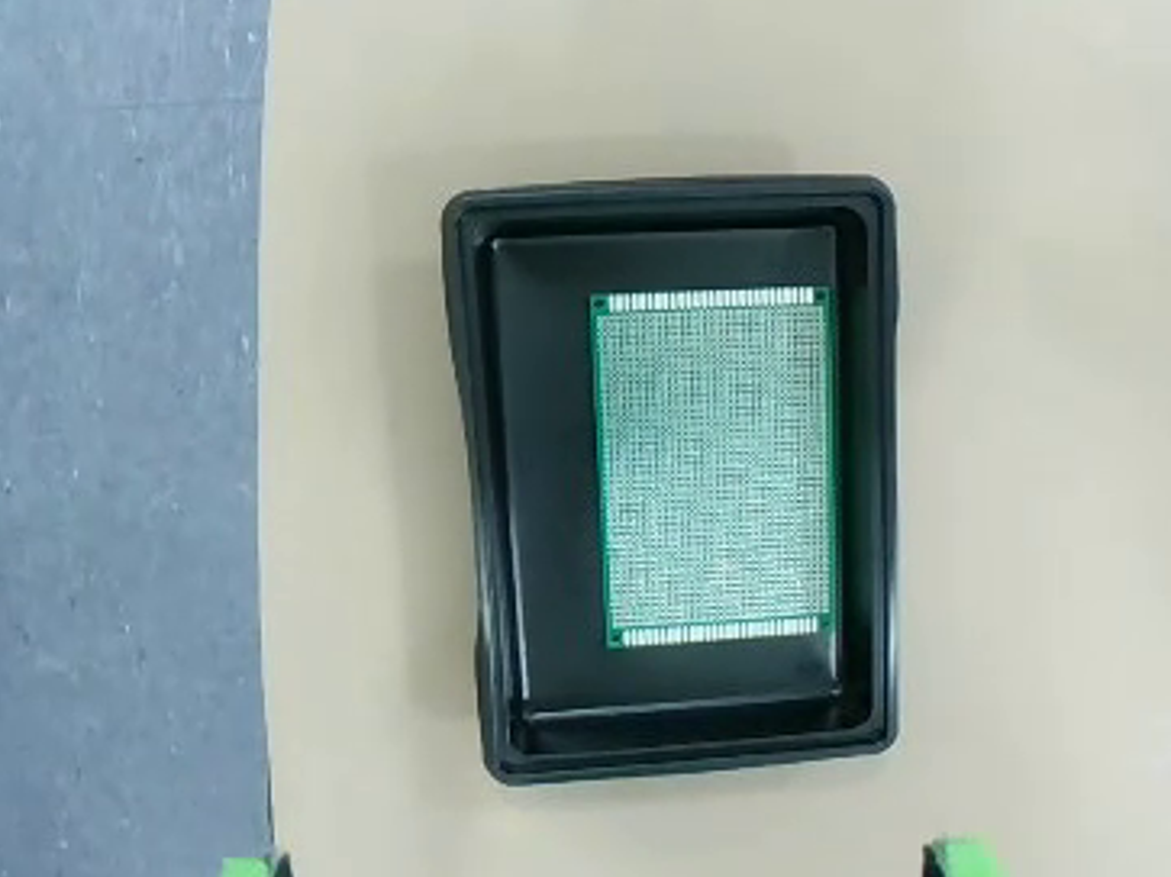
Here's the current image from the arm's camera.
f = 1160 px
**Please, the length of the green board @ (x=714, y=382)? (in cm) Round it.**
Roughly 12cm.

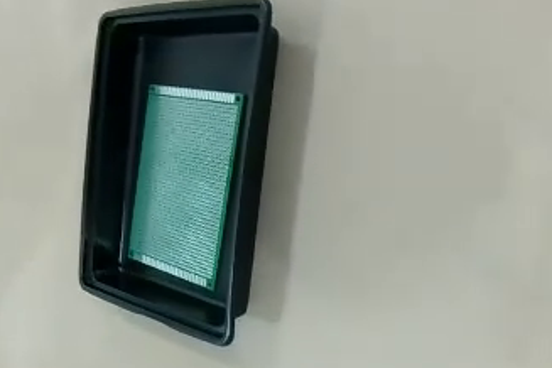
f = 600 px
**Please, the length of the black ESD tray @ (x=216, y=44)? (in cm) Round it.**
Roughly 19cm.

